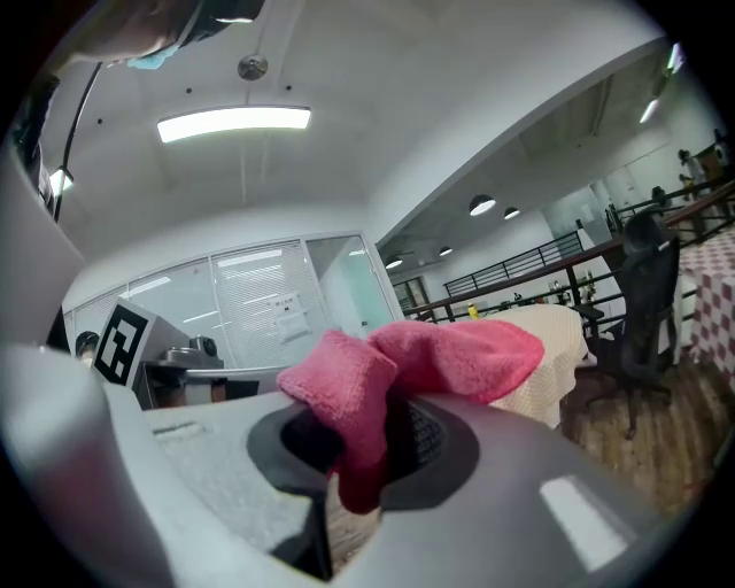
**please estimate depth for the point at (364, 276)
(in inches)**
That's 112.9 in.

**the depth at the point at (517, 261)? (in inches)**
Its depth is about 232.0 in.

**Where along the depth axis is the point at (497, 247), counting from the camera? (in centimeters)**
Somewhere near 631.7 cm.

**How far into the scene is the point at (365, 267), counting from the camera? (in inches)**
Close to 113.9 in.

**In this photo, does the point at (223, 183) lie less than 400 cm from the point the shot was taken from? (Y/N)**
Y.

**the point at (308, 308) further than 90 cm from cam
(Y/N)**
Y.

